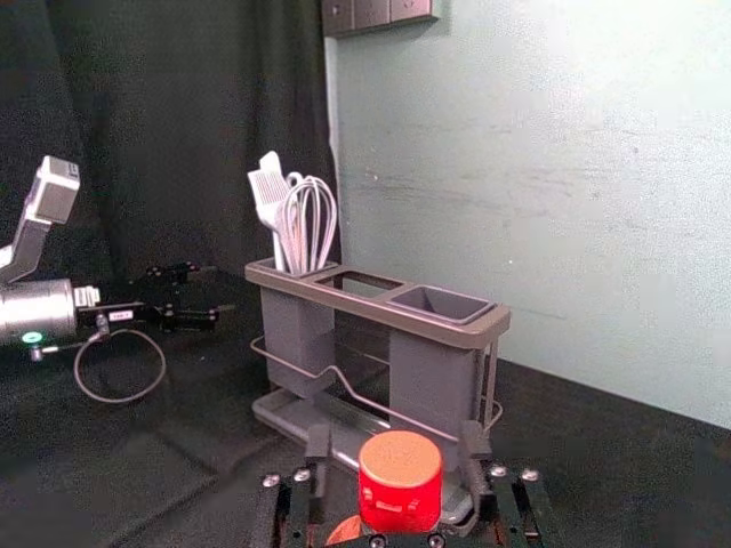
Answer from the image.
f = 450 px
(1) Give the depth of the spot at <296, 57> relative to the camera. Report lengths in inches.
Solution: Maybe 37.0 in.
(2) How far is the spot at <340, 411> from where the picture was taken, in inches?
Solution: Roughly 17.7 in from the viewpoint.
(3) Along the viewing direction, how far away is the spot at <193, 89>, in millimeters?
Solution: Its depth is about 856 mm.
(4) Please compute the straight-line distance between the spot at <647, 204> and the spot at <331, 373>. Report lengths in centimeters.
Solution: My estimate is 56.6 cm.
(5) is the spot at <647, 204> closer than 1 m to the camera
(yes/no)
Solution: Yes.
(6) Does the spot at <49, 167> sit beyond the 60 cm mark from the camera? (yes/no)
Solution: No.
